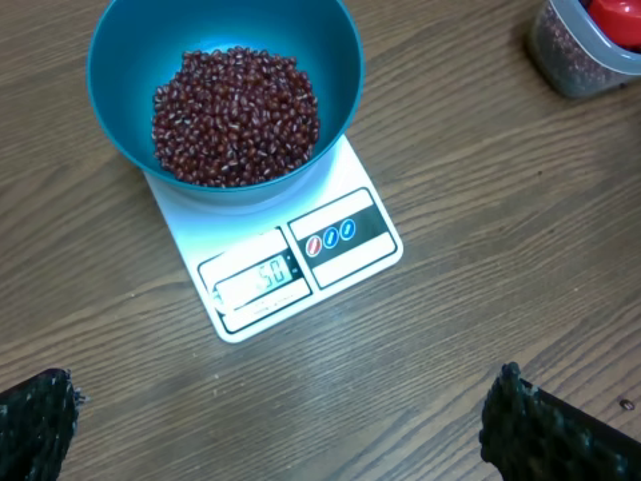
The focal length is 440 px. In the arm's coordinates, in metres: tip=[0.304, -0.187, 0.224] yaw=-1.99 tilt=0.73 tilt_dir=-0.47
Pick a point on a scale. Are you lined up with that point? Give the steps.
Scale: pixel (299, 261)
Where the gripper would land if lowered straight down: (271, 372)
Offset right in the image ~ 0.018 m
Offset up in the image ~ 0.079 m
Image right, in the arm's axes = (cos(yaw), sin(yaw)) = (cos(-1.99), sin(-1.99)) = (-0.407, -0.913)
Image up, in the arm's axes = (-sin(yaw), cos(yaw)) = (0.913, -0.407)
Move = offset right * image right + offset up * image up = 0.018 * (-0.407, -0.913) + 0.079 * (0.913, -0.407) = (0.065, -0.049) m
New position = tip + move = (0.304, -0.187) + (0.065, -0.049) = (0.369, -0.236) m
Distance to move = sqrt(0.065**2 + (-0.049)**2) = 0.081 m
Lined up (within 0.02 m)? 0.081 >= 0.02, so no
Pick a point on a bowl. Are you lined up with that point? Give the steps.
Bowl: pixel (112, 54)
Where the gripper would land if lowered straight down: (271, 372)
Offset right in the image ~ -0.107 m
Offset up in the image ~ 0.195 m
Image right, in the arm's axes = (cos(yaw), sin(yaw)) = (cos(-1.99), sin(-1.99)) = (-0.407, -0.913)
Image up, in the arm's axes = (-sin(yaw), cos(yaw)) = (0.913, -0.407)
Move = offset right * image right + offset up * image up = -0.107 * (-0.407, -0.913) + 0.195 * (0.913, -0.407) = (0.222, 0.018) m
New position = tip + move = (0.304, -0.187) + (0.222, 0.018) = (0.526, -0.169) m
Distance to move = sqrt(0.222**2 + 0.018**2) = 0.223 m
Lined up (within 0.02 m)? 0.223 >= 0.02, so no
